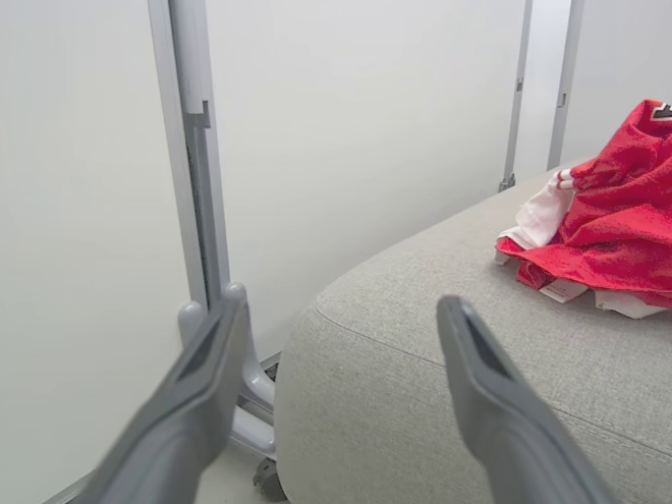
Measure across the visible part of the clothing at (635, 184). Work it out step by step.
Physical span ≈ 16.2 cm
Edges: (633, 316), (637, 106)
Span in the image = √((637 - 633)² + (316 - 106)²) = 210 px
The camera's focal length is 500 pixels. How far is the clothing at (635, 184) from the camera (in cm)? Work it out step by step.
Distance = focal length · physical span / span in the image = 500 · 16.2 / 210 = 38.6 cm
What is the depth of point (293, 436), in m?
0.488
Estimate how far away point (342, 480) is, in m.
0.450
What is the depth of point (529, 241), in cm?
45.3
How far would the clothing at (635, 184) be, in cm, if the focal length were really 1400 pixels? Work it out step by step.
Distance = focal length · physical span / span in the image = 1400 · 16.2 / 210 = 108.0 cm
